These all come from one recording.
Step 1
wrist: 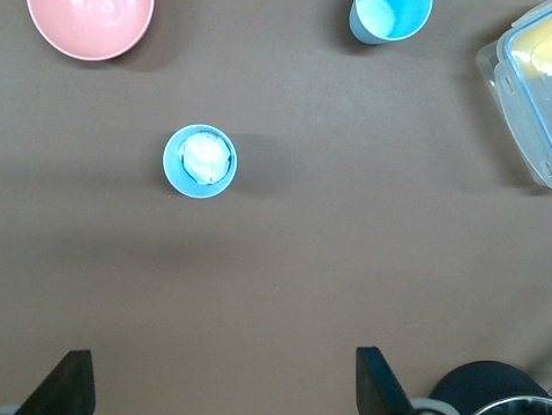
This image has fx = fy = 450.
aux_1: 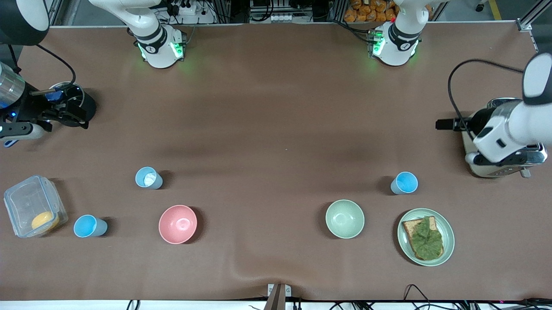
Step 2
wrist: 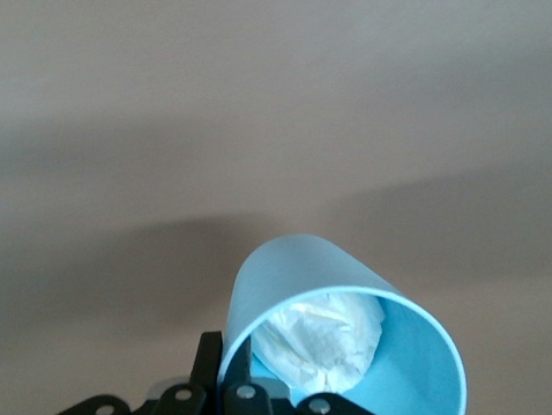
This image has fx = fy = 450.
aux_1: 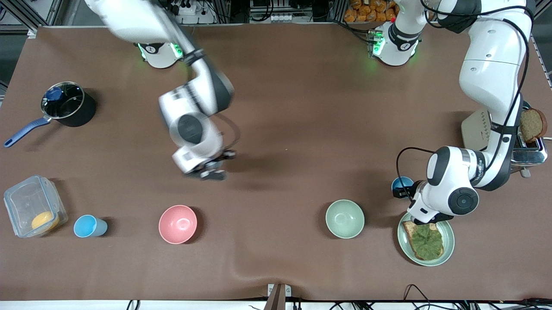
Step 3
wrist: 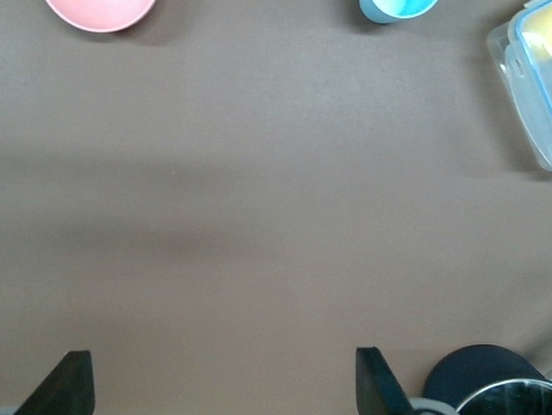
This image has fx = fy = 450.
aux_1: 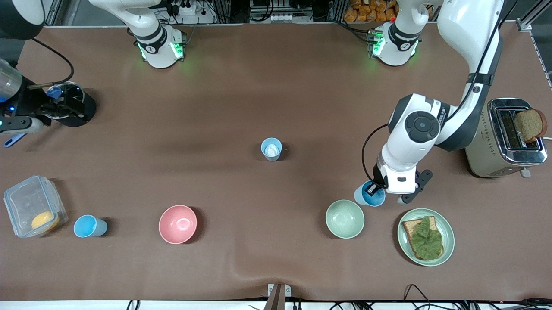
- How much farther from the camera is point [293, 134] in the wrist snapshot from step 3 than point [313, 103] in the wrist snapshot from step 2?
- 27.5 centimeters
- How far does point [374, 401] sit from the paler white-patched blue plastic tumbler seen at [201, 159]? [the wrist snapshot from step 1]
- ~41.1 centimeters
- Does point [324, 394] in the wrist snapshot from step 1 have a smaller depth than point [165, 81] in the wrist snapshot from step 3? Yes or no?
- no
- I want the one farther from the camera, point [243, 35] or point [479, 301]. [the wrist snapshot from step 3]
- point [479, 301]
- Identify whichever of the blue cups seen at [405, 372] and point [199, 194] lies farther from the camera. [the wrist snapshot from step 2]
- point [199, 194]
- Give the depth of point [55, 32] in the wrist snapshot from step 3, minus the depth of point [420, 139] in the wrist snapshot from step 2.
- 22.5 centimeters
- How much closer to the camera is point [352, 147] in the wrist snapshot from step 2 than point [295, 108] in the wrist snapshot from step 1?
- 25.9 centimeters
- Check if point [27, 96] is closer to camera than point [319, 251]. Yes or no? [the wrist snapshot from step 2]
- no
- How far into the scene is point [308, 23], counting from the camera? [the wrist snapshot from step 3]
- ~51.8 centimeters
